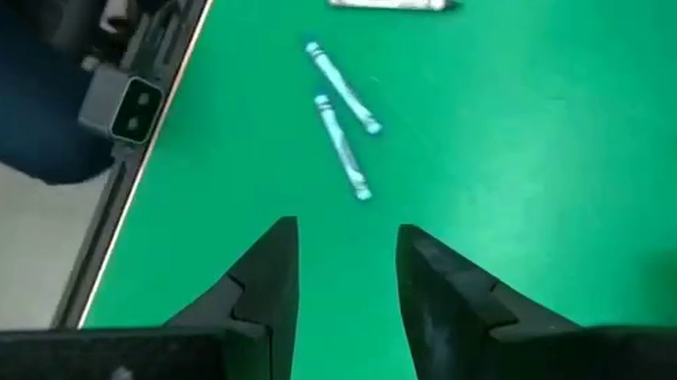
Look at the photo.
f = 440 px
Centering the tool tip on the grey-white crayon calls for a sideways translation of 0.048 meters to the right.
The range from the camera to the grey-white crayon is 0.309 meters.
